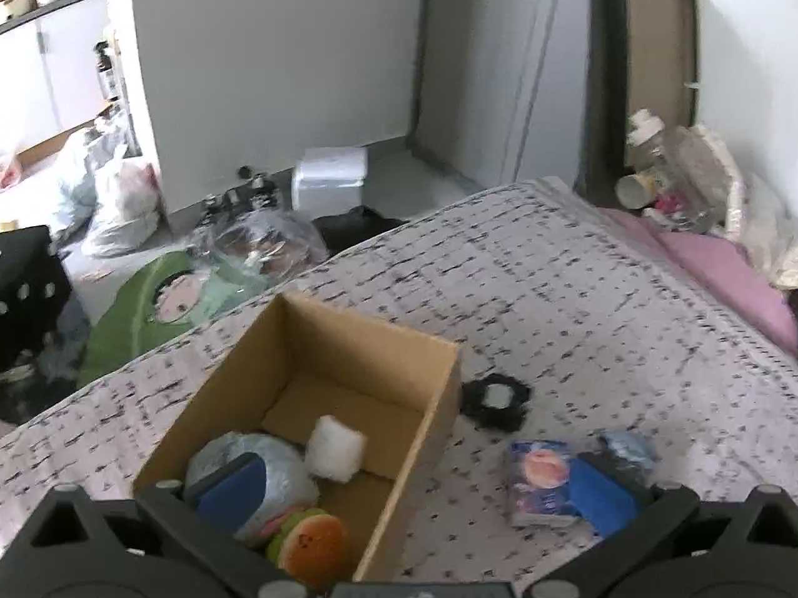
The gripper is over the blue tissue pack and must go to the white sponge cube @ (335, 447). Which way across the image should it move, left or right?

left

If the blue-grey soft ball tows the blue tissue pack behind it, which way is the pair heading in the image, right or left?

left

